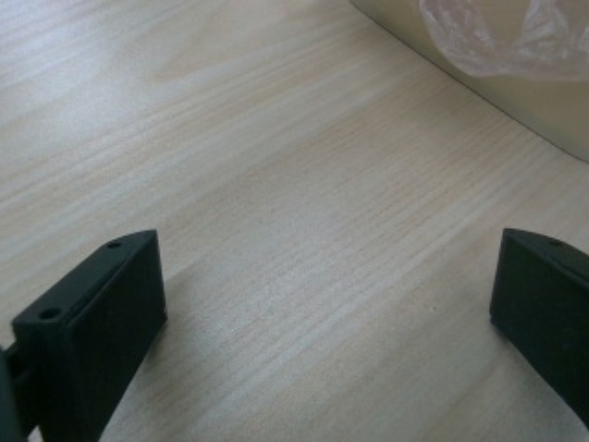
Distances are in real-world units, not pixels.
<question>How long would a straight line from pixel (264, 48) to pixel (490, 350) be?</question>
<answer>12.6 centimeters</answer>
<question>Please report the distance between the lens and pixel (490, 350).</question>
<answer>Estimated at 9.9 centimeters.</answer>
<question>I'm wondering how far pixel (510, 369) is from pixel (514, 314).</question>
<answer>It's about 2.5 centimeters.</answer>
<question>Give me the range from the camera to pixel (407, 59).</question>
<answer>It's about 14.9 centimeters away.</answer>
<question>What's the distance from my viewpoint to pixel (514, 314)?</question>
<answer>The camera is 8.1 centimeters from pixel (514, 314).</answer>
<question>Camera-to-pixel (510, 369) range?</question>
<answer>Looks like 9.7 centimeters.</answer>
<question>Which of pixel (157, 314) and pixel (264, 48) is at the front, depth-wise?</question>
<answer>It's pixel (157, 314).</answer>
